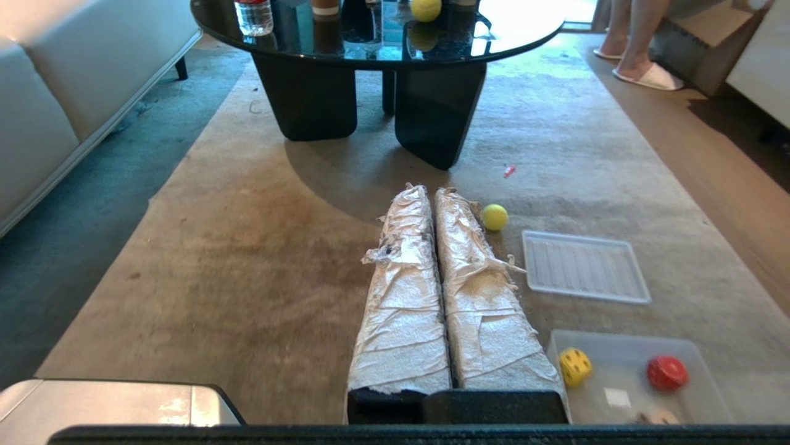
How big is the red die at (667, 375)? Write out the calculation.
True size ≈ 6.7 cm
Edges: (667, 356), (667, 392)
Size in pixels = 392 − 356 = 36 px
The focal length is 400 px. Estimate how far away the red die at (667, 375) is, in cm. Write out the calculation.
Distance from the camera = focal length × true size / size in pixels = 400 × 6.7 / 36 = 74.4 cm
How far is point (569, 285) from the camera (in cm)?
91.5
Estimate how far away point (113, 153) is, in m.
1.252
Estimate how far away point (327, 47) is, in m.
0.773
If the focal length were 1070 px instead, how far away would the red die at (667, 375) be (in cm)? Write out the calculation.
Distance from the camera = focal length × true size / size in pixels = 1070 × 6.7 / 36 = 199.1 cm
